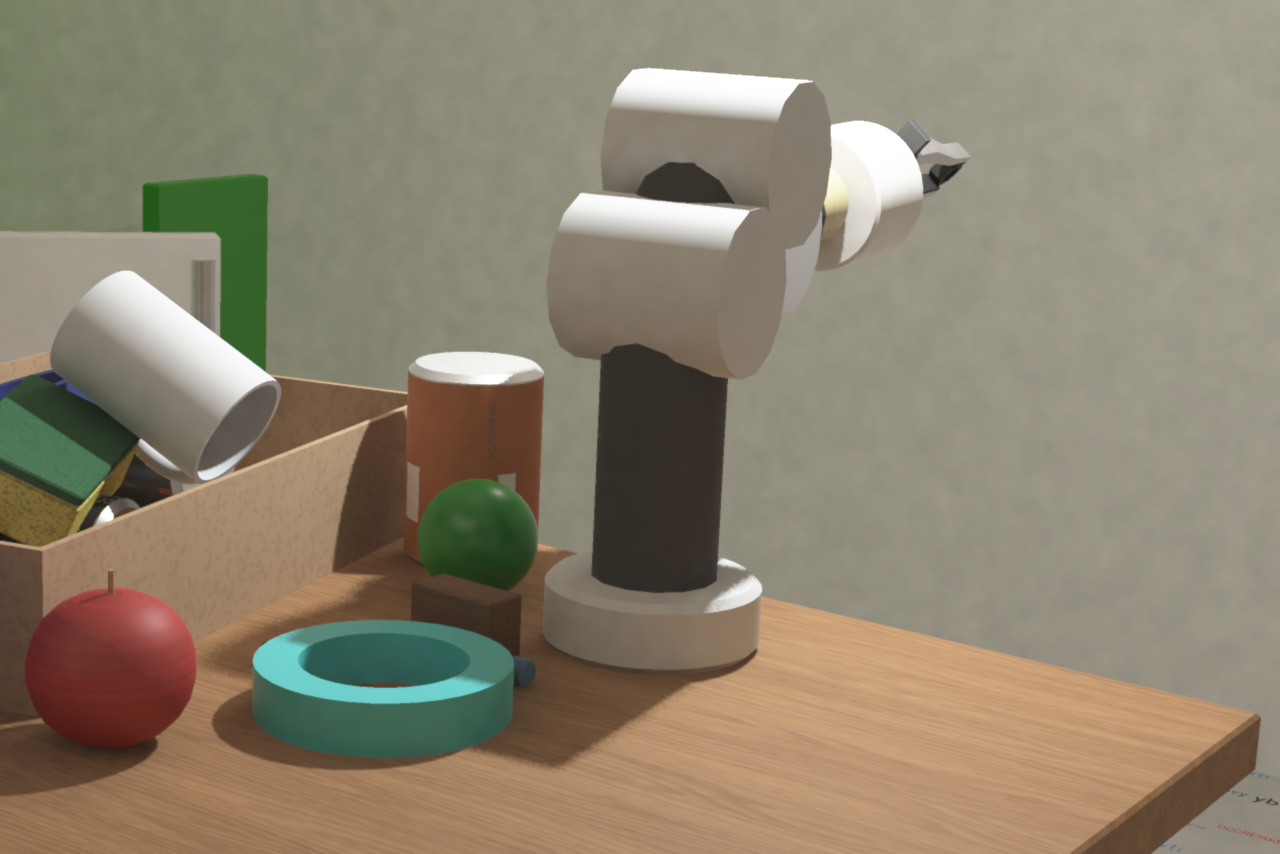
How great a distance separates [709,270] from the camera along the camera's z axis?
1.016 meters

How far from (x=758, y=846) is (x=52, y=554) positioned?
0.330 m

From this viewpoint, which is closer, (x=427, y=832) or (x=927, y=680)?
(x=427, y=832)

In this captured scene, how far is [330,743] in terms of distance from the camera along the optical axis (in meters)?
0.939

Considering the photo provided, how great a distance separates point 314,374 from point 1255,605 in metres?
1.778

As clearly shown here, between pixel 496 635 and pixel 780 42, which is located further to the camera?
pixel 780 42

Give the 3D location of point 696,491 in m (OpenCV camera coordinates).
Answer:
(0.027, 0.031, 1.065)

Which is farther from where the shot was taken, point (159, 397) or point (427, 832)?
point (159, 397)

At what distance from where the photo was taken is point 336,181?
4.094 meters

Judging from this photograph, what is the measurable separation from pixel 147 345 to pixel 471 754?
11.88 inches

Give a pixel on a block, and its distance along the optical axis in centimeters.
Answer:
[469,608], 105.5 centimeters

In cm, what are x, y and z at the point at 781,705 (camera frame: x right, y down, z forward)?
(6.5, 12.8, 102.5)

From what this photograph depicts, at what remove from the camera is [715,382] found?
1.059 m

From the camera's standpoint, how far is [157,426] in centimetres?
111.4

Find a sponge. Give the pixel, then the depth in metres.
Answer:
[56, 460], 1.085 metres

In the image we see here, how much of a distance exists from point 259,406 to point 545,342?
2.778 meters

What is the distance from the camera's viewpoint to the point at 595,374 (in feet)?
12.788

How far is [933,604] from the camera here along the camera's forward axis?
3662 millimetres

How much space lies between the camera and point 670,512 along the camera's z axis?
1062mm
